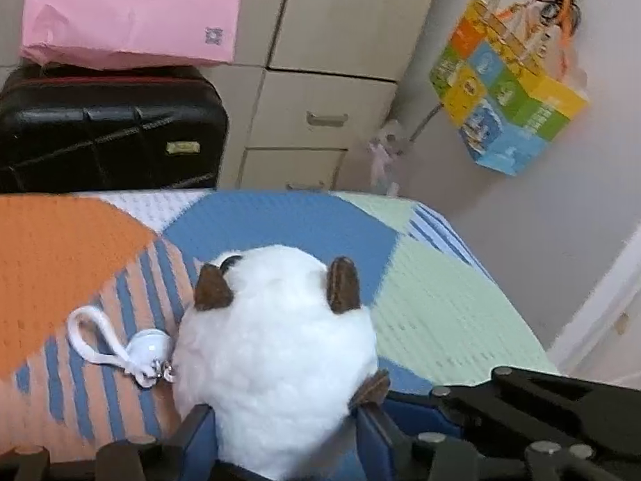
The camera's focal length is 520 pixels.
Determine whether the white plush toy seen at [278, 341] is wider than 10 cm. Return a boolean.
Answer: false
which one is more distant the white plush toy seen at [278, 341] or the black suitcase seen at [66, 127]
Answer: the black suitcase
